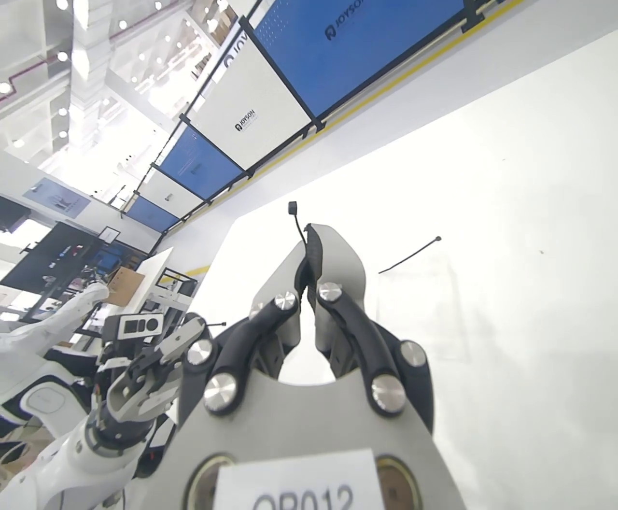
[request] Which is nearer in depth, the spot at pixel (x=170, y=375) or the spot at pixel (x=335, y=129)?
[reply] spot at pixel (x=170, y=375)
[request] Which object lies further away from the lens, the spot at pixel (x=123, y=230) or the spot at pixel (x=232, y=485)?
[reply] spot at pixel (x=123, y=230)
[request] how far away is the spot at pixel (x=274, y=115) from the camera in this shot
In m, please.
[reply] 2.28
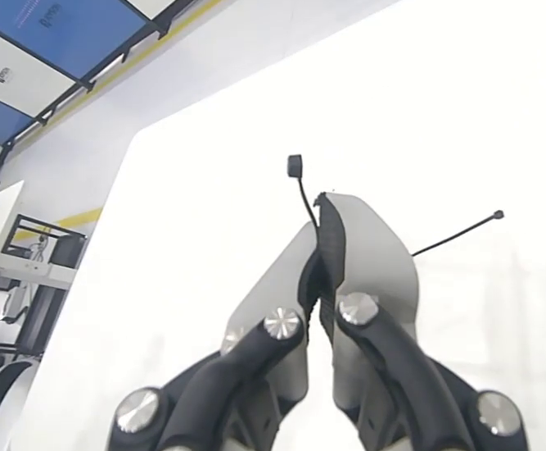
[request] Which is nearer in depth, the spot at pixel (x=470, y=9) or the spot at pixel (x=169, y=146)?
[reply] spot at pixel (x=470, y=9)
[request] Which object lies further away from the lens, the spot at pixel (x=356, y=180) or the spot at pixel (x=343, y=60)?
[reply] spot at pixel (x=343, y=60)
[request] how far away is the spot at pixel (x=530, y=263) from the camera in this shot
In m, please.
[reply] 0.21
